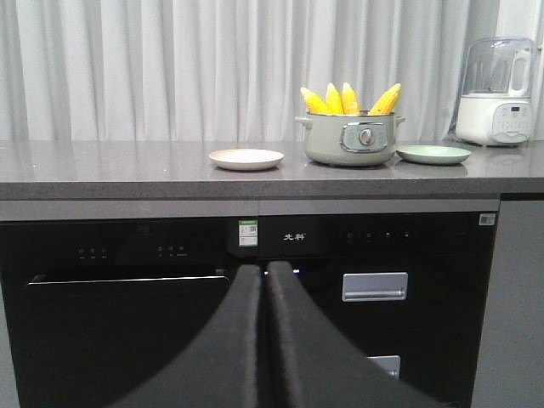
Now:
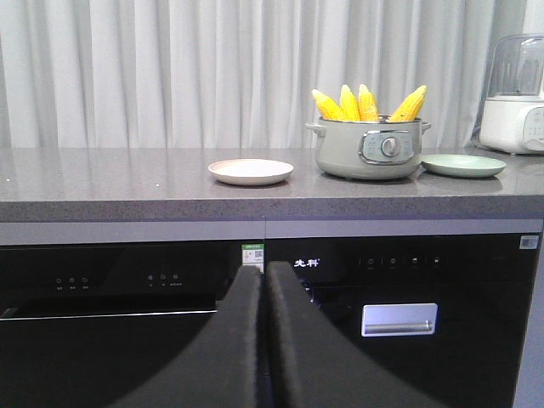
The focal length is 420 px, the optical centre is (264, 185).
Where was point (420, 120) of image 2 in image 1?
[394, 114]
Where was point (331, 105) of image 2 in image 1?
[317, 101]
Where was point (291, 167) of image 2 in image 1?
[282, 155]
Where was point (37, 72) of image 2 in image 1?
[53, 72]
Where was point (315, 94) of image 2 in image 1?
[304, 92]
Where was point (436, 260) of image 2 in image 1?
[406, 234]
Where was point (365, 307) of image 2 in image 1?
[344, 275]
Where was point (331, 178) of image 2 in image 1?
[317, 164]
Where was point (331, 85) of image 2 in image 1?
[320, 83]
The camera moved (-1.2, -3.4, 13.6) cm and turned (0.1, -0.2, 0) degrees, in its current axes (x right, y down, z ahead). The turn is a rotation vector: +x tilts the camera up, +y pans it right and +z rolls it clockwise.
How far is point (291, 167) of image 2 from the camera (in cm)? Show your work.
Match in image 1: (282, 155)
Lens distortion: small
Without the rotation = (282, 155) rotated by (-0.1, 0.2, 0) degrees = (283, 156)
Shift in y = 156 - 167 = -11 px
Pixels from centre = 156 - 185 = -29 px
Depth = (focal length × move down - pixels from centre × move ahead) / shift = (420 × (-3.4) - (-29) × 13.6) / (-11) = (-1428 - (-394.4)) / (-11) = -1033.6 / (-11) = 94.0 cm
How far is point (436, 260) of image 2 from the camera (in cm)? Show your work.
Match in image 1: (406, 234)
Lens distortion: small
Without the rotation = (406, 234) rotated by (-0.1, 0.2, 0) degrees = (408, 235)
Shift in x = 408 - 436 = -28 px
Pixels from centre = 408 - 264 = 144 px
Depth = (focal length × move right - pixels from centre × move ahead) / shift = (420 × (-1.2) - 144 × 13.6) / (-28) = (-504 - 1958.4) / (-28) = -2462.4 / (-28) = 87.9 cm
